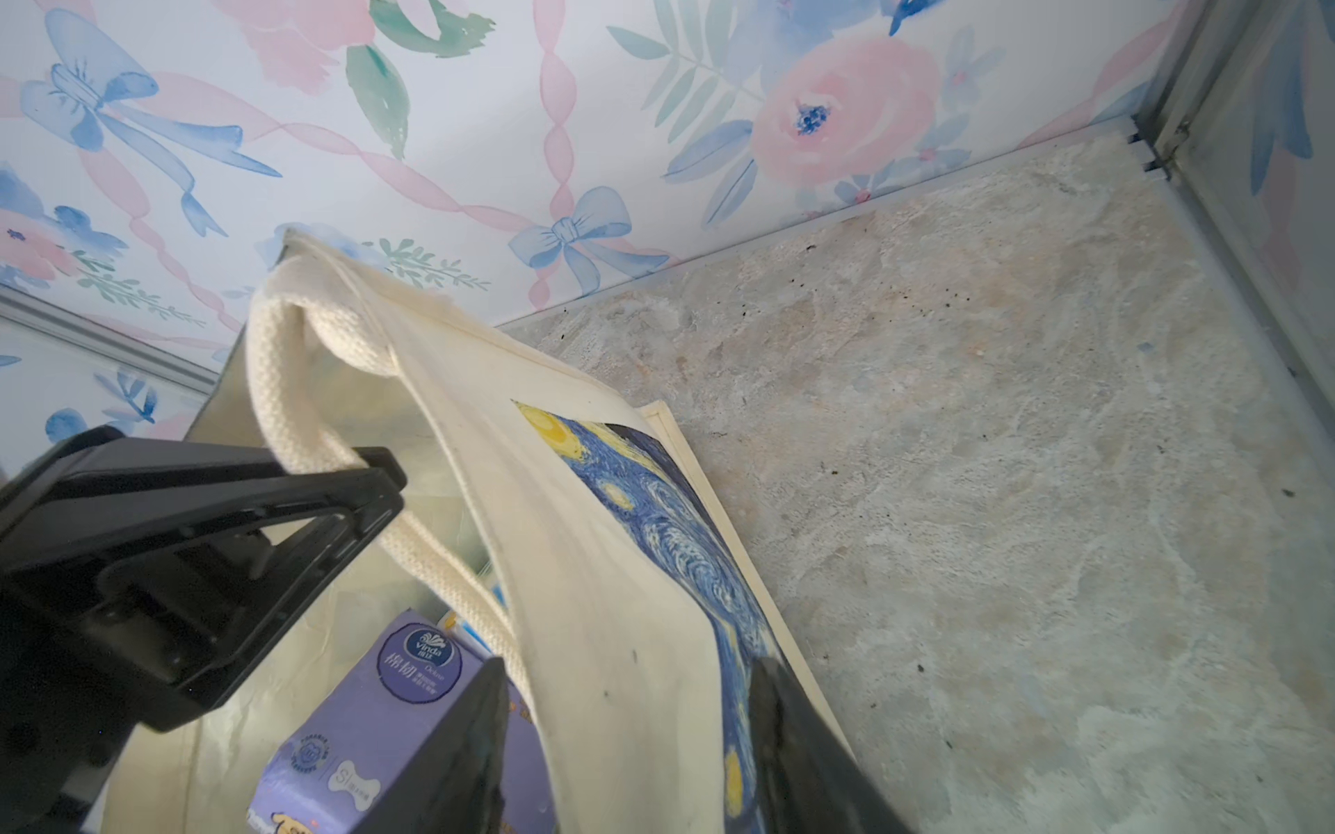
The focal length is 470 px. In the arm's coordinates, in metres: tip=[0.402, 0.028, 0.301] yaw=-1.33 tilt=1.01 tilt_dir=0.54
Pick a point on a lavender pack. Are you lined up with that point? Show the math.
Lavender pack: at (391, 707)
Where the gripper would land if it went straight down: (814, 681)
Error right in the image ≈ -0.176 m
Error up in the image ≈ -0.011 m
Image right, in the arm's axes = (cos(yaw), sin(yaw)) = (cos(-1.33), sin(-1.33)) = (0.238, -0.971)
Image up, in the arm's axes = (-sin(yaw), cos(yaw)) = (0.971, 0.238)
Move = error right × image right + error up × image up = -0.176 × (0.238, -0.971) + (-0.011) × (0.971, 0.238) = (-0.053, 0.168) m
New position = tip + move = (0.402, 0.028) + (-0.053, 0.168) = (0.349, 0.196) m
Length of the move = √((-0.053)² + 0.168²) = 0.176 m
Lined up (within 0.02 m)? 0.176 ≥ 0.02, so no
